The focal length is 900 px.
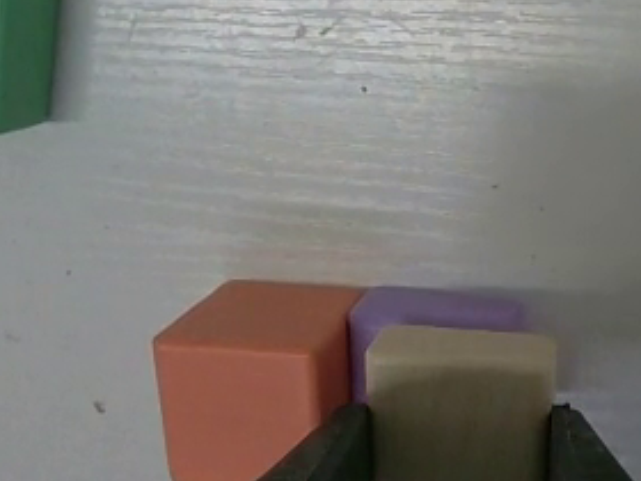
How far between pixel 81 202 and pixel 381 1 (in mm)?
73

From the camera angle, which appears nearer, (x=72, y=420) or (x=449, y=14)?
(x=449, y=14)

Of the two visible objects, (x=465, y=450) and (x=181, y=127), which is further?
(x=181, y=127)

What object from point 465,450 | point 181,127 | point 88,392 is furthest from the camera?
point 88,392

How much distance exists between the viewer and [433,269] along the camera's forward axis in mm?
168

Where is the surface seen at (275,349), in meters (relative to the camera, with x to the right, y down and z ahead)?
(-0.007, 0.018, 0.151)

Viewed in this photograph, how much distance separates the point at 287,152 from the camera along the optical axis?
17.2 centimetres

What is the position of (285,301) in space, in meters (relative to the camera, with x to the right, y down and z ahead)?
(-0.006, 0.011, 0.170)

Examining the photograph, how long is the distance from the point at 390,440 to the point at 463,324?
0.097ft

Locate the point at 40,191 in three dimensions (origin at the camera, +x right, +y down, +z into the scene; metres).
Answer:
(-0.054, -0.009, 0.192)

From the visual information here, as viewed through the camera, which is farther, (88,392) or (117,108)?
(88,392)

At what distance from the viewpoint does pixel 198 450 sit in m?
0.160

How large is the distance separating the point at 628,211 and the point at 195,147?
0.081 m

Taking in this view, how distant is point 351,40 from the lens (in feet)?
0.531

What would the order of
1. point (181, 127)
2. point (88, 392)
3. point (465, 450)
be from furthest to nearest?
point (88, 392)
point (181, 127)
point (465, 450)

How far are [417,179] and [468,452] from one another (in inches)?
1.99

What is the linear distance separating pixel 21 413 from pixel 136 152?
0.069 m

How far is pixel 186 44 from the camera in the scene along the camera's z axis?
173 millimetres

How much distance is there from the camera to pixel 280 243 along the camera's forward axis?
17.7cm

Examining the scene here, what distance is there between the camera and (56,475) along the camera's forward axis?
0.212 meters

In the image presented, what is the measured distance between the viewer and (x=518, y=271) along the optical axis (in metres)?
0.162

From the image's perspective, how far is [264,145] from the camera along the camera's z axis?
0.173 meters
